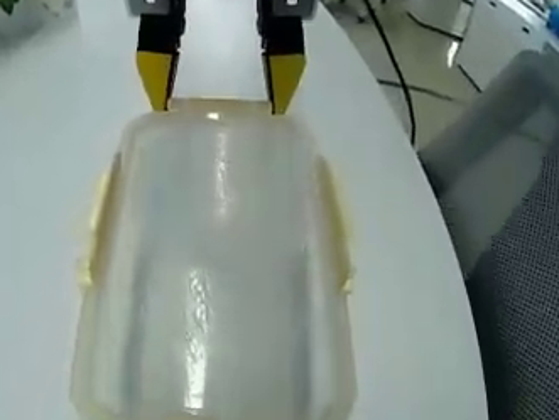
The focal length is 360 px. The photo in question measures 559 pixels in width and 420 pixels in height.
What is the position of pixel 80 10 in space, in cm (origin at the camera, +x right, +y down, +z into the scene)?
(-34.3, -40.1, 52.6)

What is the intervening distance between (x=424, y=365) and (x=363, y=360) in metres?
0.05

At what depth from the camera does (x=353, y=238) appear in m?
0.27

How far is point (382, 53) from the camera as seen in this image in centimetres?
244.2

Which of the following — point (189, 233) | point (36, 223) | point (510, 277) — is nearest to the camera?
point (189, 233)

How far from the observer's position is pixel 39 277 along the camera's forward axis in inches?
8.17

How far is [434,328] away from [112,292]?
0.22 meters

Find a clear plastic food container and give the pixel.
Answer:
[215,265]

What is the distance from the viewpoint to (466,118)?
1.017 ft

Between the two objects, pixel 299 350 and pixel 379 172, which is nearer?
pixel 299 350

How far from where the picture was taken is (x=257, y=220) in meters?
0.21

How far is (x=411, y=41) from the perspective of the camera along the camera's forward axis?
9.162ft

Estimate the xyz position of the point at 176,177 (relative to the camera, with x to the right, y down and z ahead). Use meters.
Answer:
(-0.064, -0.021, 0.218)

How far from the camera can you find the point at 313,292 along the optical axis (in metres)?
0.19

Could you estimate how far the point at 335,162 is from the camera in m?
0.32

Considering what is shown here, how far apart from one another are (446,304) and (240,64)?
0.34 metres

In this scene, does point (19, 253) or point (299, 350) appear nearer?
point (299, 350)

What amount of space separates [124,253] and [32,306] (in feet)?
0.29
